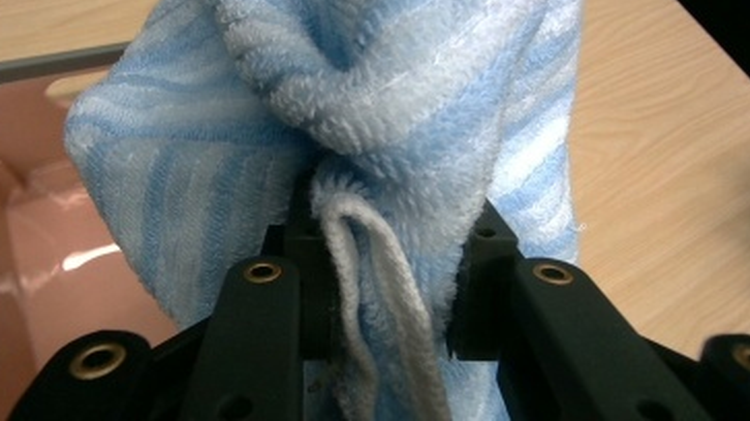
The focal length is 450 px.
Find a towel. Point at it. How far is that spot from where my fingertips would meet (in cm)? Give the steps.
Where the fingertips would meet: at (381, 199), depth ≈ 11.2 cm
Towel: at (368, 65), depth ≈ 7.5 cm
Forward = object depth − fingertip depth = 7.5 − 11.2 = -3.7 cm
Right of the fingertips ≈ -0.6 cm
Down from the fingertips ≈ -2.5 cm
Distance = √(forward² + right² + down²) = √((-3.7)² + (-0.6)² + (-2.5)²) = 4.5 cm
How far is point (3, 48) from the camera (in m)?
0.315
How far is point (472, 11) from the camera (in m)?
0.075
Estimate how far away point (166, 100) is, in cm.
11.2
